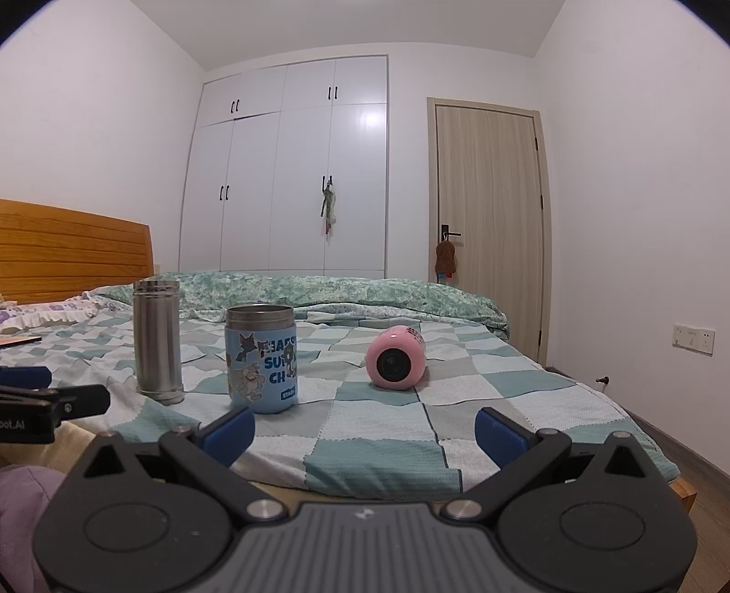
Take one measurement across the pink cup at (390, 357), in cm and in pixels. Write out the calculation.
Physical size ~ 8.0 cm
Edge pixels: (365, 357), (425, 357)
Size in pixels = 425 - 365 = 60 px
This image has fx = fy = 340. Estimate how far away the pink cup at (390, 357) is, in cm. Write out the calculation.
Depth = focal length * physical size / size in pixels = 340 * 8.0 / 60 = 45.3 cm
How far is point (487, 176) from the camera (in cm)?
221.5
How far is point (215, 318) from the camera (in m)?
1.138
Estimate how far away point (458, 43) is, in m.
2.046
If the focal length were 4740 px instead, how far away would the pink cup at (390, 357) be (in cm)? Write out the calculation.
Depth = focal length * physical size / size in pixels = 4740 * 8.0 / 60 = 632.0 cm
